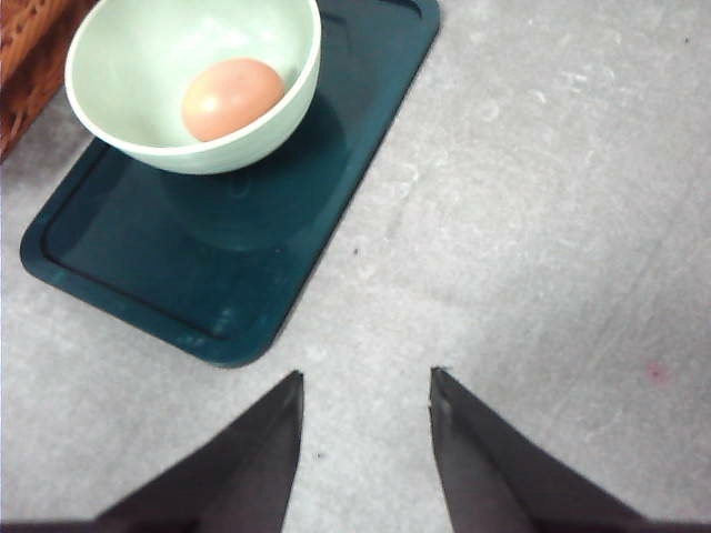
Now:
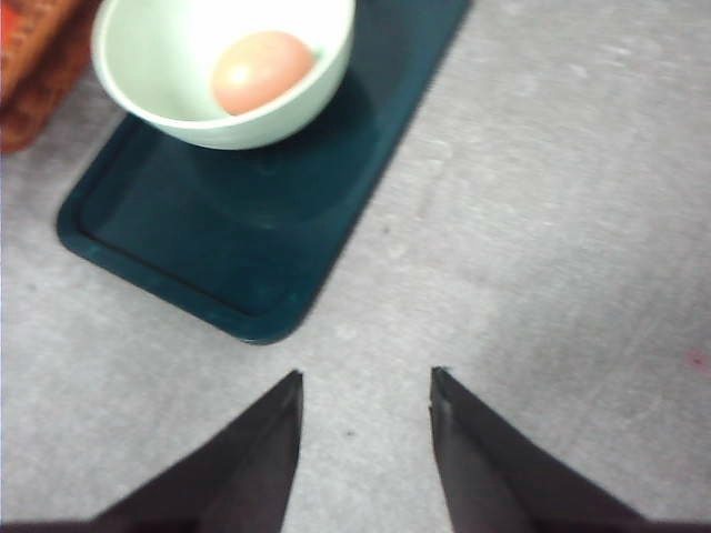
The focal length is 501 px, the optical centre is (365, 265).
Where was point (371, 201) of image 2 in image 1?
[341, 223]
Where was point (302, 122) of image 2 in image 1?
[271, 147]
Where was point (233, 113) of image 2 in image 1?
[204, 140]
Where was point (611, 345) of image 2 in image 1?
[574, 361]
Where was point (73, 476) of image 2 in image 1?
[38, 507]
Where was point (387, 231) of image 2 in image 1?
[356, 252]
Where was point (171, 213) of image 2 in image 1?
[140, 237]
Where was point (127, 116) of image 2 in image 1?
[95, 141]
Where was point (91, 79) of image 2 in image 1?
[59, 103]
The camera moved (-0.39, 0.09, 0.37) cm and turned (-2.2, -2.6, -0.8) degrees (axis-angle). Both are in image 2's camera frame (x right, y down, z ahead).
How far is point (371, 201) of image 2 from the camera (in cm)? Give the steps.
Same point in image 1: (341, 223)
Lens distortion: small
Without the rotation = (341, 223) rotated by (2.2, 2.6, 0.8) degrees = (364, 203)
Parallax in x = 364 − 371 = -7 px, too small to triangulate
Depth by eye ≈ 28.0 cm
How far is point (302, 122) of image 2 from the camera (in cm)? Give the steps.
Same point in image 1: (271, 147)
Lens distortion: small
Without the rotation = (271, 147) rotated by (2.2, 2.6, 0.8) degrees = (295, 126)
Parallax in x = 295 − 302 = -7 px, too small to triangulate
Depth by eye ≈ 25.4 cm
